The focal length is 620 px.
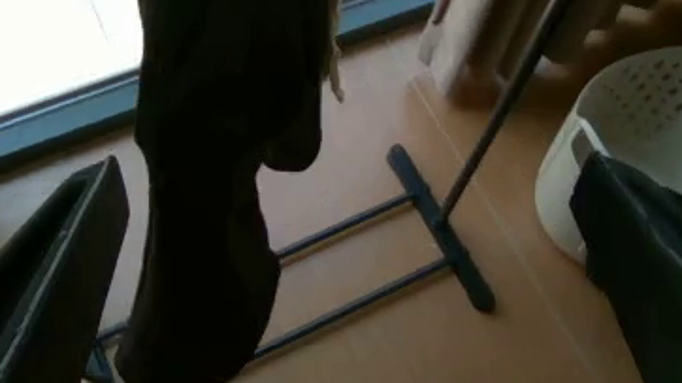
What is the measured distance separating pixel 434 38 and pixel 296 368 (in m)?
0.75

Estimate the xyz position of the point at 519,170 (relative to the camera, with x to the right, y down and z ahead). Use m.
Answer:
(0.393, -0.047, 1.395)

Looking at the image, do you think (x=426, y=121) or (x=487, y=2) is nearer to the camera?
(x=487, y=2)

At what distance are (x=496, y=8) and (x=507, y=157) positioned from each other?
339mm

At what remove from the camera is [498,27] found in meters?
1.28

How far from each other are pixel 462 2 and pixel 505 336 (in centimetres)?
65.7

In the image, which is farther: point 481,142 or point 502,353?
point 502,353

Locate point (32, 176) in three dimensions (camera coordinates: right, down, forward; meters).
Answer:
(-0.663, -0.034, 1.293)

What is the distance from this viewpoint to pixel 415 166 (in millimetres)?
1372

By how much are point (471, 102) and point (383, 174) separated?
28.7 cm

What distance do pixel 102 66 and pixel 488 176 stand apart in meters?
0.89

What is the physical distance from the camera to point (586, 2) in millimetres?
1309

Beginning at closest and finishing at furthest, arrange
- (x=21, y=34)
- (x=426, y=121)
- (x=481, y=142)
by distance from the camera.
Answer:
1. (x=481, y=142)
2. (x=21, y=34)
3. (x=426, y=121)

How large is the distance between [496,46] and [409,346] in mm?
653

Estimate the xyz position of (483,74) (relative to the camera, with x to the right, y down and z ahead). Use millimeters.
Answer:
(321, -267, 1427)

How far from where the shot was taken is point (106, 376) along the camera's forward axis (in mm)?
1114

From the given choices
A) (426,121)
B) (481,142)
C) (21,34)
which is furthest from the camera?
(426,121)

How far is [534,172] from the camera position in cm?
139.7

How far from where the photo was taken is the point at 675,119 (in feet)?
4.29

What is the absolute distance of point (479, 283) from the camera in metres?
1.25

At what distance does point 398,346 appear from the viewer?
47.68 inches

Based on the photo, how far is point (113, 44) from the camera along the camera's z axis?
1.32 metres
